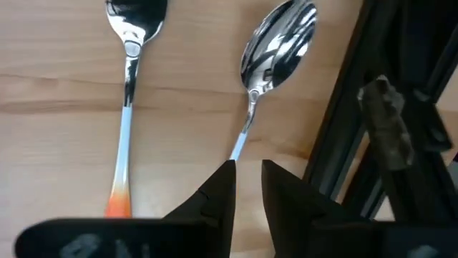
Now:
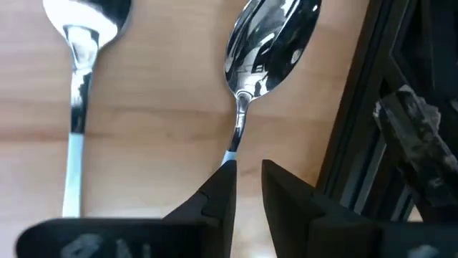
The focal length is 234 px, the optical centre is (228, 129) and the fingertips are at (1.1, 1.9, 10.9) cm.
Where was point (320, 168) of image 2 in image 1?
[315, 140]
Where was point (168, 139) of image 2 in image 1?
[193, 112]
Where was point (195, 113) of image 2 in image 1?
[215, 93]
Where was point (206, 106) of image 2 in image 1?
[224, 88]
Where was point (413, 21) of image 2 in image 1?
[393, 25]
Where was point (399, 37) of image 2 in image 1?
[383, 37]
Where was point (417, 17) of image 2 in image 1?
[397, 21]
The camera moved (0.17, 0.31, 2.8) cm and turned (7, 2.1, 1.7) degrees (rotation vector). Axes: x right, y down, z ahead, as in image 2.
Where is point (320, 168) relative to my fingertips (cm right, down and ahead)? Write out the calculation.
In image 1: (315, 140)
Lens distortion: small
Corrected for the turn = (315, 140) rotated by (-7, -2.1, -1.7) degrees = (307, 166)
Shift in x = 307 − 320 = -13 px
Pixels from centre = 307 − 228 = 79 px
Depth = (focal length × move right − pixels from centre × move ahead) / shift = (234 × 0.17 − 79 × 2.8) / (-13) = (39.78 − 221.2) / (-13) = -181.42 / (-13) = 14.0 cm
Right of the camera = (x − centre x) × depth / focal length = (320 − 228) × 14.0 / 234 = 5.5 cm
Down from the camera = (y − centre y) × depth / focal length = (168 − 129) × 14.0 / 234 = 2.3 cm
Offset = (right, down, depth) − fingertips = (5.5, 2.3, 14.0) − (1.1, 1.9, 10.9) = (4.4, 0.4, 3.1) cm
Between the fingers? no
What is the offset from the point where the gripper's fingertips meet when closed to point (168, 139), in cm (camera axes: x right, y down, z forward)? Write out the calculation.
In image 1: (193, 112)
Lens distortion: small
Corrected for the turn = (193, 112) rotated by (-7, -2.1, -1.7) degrees = (184, 142)
Shift in x = 184 − 168 = 16 px
Pixels from centre = 184 − 228 = -44 px
Depth = (focal length × move right − pixels from centre × move ahead) / shift = (234 × 0.17 − (-44) × 2.8) / 16 = (39.78 − (-123.2)) / 16 = 162.98 / 16 = 10.2 cm
Right of the camera = (x − centre x) × depth / focal length = (168 − 228) × 10.2 / 234 = -2.6 cm
Down from the camera = (y − centre y) × depth / focal length = (139 − 129) × 10.2 / 234 = 0.4 cm
Offset = (right, down, depth) − fingertips = (-2.6, 0.4, 10.2) − (1.1, 1.9, 10.9) = (-3.7, -1.5, -0.7) cm
Between the fingers? maybe
